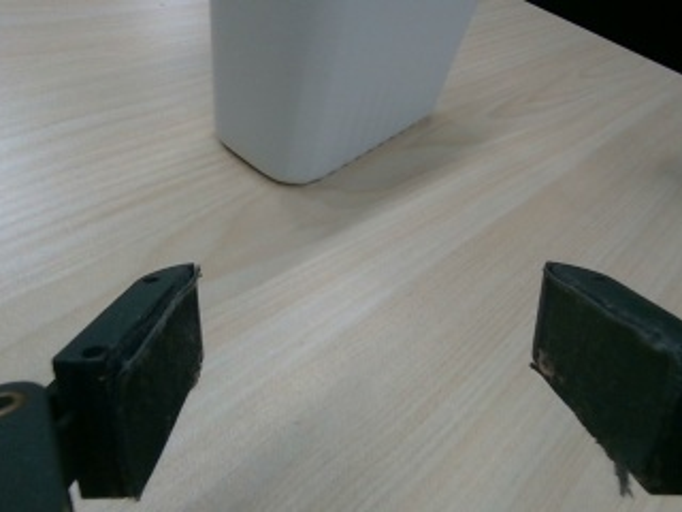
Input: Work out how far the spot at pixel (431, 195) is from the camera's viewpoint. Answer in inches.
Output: 9.9 inches
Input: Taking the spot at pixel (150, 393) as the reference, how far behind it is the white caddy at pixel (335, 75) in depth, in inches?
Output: 4.6 inches
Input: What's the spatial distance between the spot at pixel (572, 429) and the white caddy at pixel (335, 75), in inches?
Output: 6.6 inches
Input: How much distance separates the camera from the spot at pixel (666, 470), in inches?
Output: 2.7 inches
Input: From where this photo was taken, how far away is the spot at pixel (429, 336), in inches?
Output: 7.4 inches
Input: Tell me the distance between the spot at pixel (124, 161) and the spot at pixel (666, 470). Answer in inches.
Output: 8.9 inches
